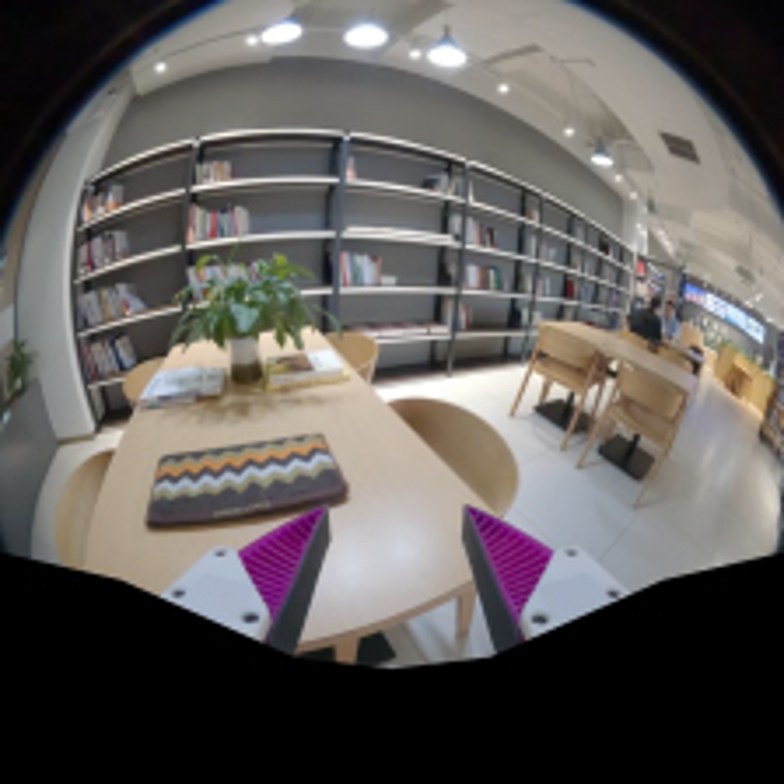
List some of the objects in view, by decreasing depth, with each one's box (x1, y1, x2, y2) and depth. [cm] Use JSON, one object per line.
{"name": "bookshelf", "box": [74, 130, 634, 424], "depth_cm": 256.4}
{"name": "wooden chair", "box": [511, 326, 606, 452], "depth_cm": 174.5}
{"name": "wooden chair", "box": [326, 332, 378, 385], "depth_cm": 130.2}
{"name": "wooden chair", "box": [122, 357, 164, 406], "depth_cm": 88.5}
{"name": "book", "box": [262, 350, 346, 388], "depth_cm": 83.5}
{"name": "wooden chair", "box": [388, 399, 518, 518], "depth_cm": 73.3}
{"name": "green potted plant", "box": [168, 245, 343, 382], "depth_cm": 67.0}
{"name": "book", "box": [140, 368, 224, 410], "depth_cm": 65.3}
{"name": "zigzag patterned laptop sleeve", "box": [147, 434, 346, 528], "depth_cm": 43.6}

